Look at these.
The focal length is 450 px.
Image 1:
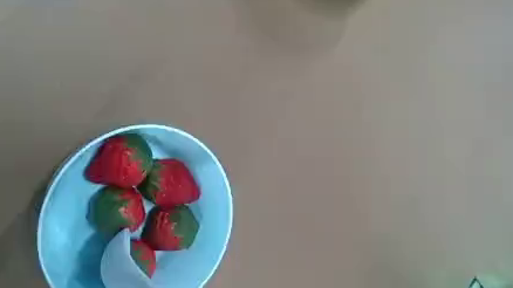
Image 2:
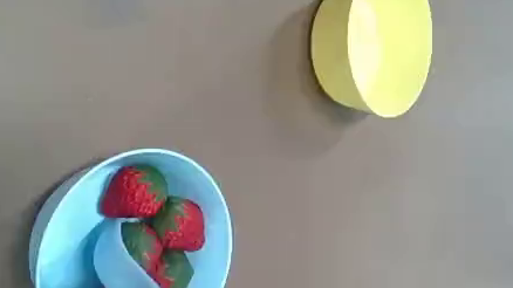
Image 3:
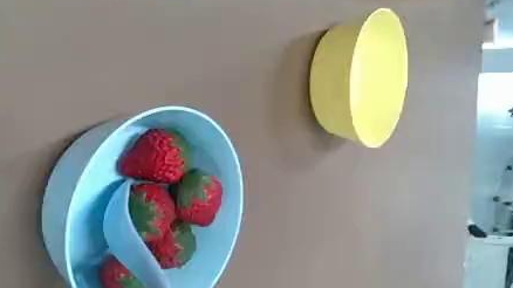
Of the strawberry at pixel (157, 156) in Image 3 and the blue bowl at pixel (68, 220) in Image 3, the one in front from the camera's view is the blue bowl.
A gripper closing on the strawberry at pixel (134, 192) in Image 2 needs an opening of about 1.4 inches.
